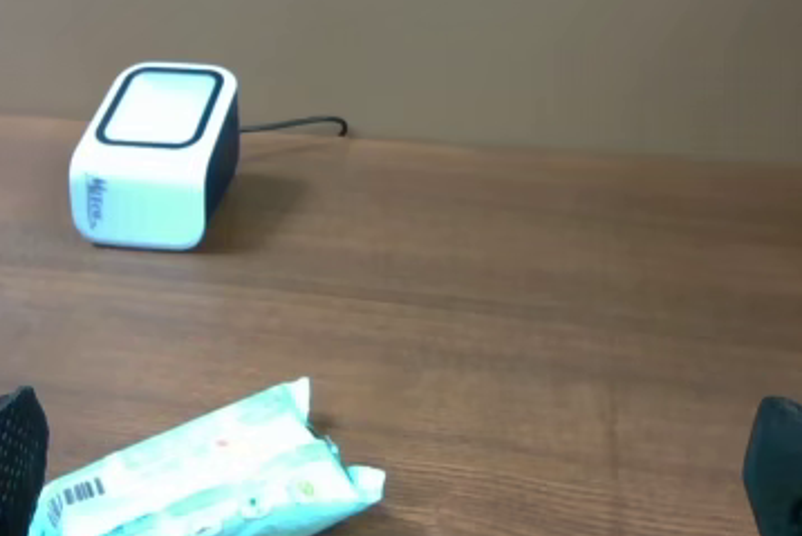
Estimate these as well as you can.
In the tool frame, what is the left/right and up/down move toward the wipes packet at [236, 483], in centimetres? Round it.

6 left, then 15 down

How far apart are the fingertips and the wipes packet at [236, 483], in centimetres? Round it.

20

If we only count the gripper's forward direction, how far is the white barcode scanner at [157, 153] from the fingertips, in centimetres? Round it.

34

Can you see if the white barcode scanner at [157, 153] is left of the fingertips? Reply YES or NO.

YES

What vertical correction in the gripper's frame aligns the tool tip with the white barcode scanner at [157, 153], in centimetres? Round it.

11 down

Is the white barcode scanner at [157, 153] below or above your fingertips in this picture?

above

